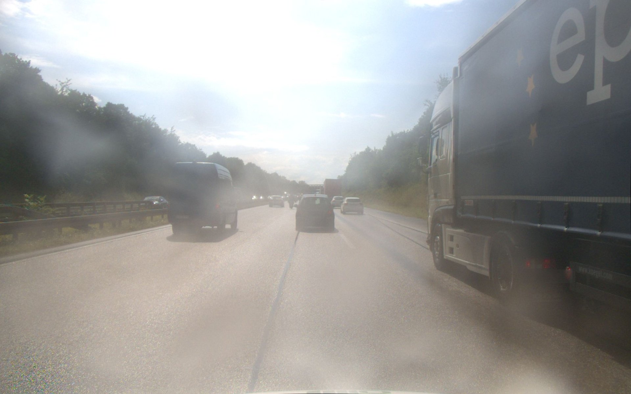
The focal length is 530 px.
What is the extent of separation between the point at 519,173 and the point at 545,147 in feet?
2.57

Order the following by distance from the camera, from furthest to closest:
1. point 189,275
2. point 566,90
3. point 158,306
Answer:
point 189,275 > point 158,306 > point 566,90

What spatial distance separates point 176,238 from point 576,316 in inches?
551

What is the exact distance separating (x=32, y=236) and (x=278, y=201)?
53.5 m

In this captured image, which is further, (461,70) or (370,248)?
(370,248)

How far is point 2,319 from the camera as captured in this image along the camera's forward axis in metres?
6.46

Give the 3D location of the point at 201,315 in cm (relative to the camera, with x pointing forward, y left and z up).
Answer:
(667, 149, -145)

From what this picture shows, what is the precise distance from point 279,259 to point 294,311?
18.5ft

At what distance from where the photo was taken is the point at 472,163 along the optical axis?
28.9ft

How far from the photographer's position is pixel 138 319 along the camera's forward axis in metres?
6.42

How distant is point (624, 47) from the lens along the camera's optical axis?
4850 mm

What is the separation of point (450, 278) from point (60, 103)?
236ft

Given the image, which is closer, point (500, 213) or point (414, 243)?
point (500, 213)

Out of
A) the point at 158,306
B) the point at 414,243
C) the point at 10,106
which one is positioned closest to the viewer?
the point at 158,306

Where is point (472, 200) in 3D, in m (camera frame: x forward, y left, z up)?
(9.01, -2.58, -0.11)

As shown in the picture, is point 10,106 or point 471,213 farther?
point 10,106

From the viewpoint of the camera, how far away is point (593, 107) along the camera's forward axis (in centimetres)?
536

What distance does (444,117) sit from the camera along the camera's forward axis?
11250 millimetres

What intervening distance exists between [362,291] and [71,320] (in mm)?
4272

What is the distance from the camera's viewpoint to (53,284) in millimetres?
8801

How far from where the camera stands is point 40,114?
216 feet

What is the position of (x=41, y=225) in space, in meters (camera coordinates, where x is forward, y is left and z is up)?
(15.19, 7.99, -0.87)

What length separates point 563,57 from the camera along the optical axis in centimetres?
597
